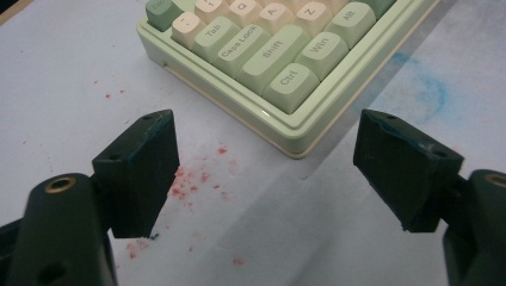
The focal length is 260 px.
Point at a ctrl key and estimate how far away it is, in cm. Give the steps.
Location: (292, 86)
Endpoints: (275, 105), (307, 69)
Size in the image = sqrt((307 - 275)^2 + (105 - 69)^2) = 48 px
Real size: about 2.2 cm
Distance from the camera = focal length * real size / size in the image = 260 * 2.2 / 48 = 11.9 cm
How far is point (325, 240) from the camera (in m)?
0.11
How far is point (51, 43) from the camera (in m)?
0.25
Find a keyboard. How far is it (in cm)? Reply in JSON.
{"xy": [279, 58], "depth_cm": 12.6}
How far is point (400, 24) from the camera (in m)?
0.13
